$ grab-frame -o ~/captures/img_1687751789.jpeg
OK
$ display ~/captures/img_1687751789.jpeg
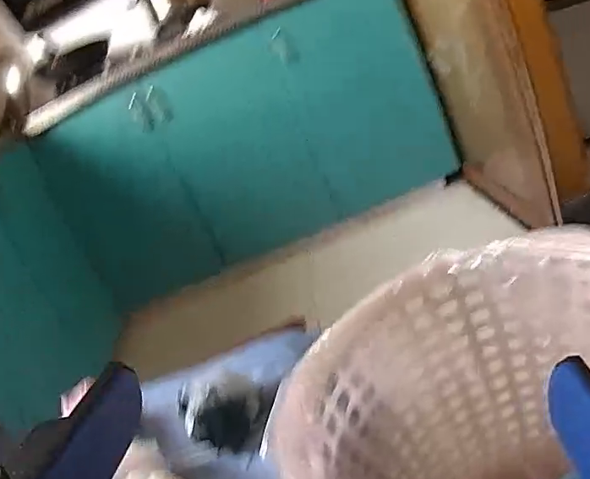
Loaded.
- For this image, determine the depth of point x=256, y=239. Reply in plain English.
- From the lens, point x=256, y=239 is about 169.6 cm away.
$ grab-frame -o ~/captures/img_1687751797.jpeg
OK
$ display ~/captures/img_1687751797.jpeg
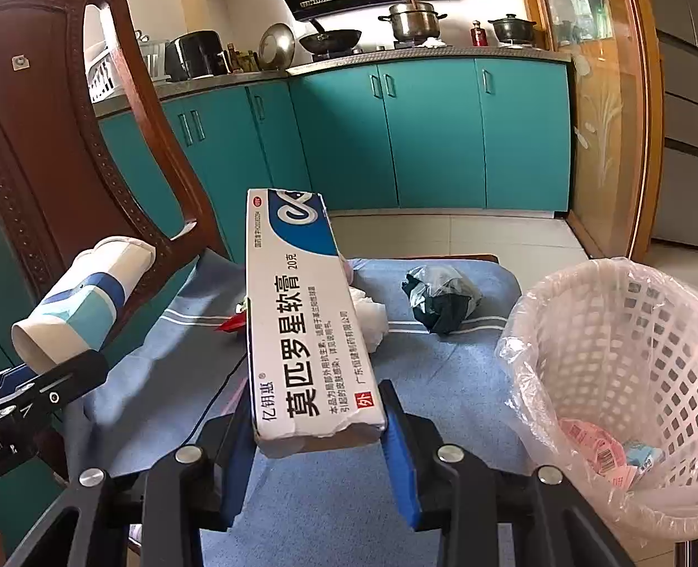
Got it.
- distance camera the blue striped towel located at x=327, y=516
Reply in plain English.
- In this image, the depth of the blue striped towel located at x=327, y=516 is roughly 18.2 cm.
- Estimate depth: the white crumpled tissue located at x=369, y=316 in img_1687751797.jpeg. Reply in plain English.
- The camera sees the white crumpled tissue located at x=369, y=316 in img_1687751797.jpeg at a depth of 28.3 cm.
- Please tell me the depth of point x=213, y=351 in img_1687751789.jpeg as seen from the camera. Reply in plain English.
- The camera is separated from point x=213, y=351 in img_1687751789.jpeg by 139.3 cm.
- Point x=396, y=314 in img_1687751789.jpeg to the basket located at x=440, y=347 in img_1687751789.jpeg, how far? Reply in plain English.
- Measured in 3D, the distance from point x=396, y=314 in img_1687751789.jpeg to the basket located at x=440, y=347 in img_1687751789.jpeg is 5.3 cm.
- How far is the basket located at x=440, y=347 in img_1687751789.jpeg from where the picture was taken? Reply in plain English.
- The basket located at x=440, y=347 in img_1687751789.jpeg is at a depth of 40.8 cm.
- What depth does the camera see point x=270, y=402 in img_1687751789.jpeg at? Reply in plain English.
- The camera sees point x=270, y=402 in img_1687751789.jpeg at a depth of 39.7 cm.
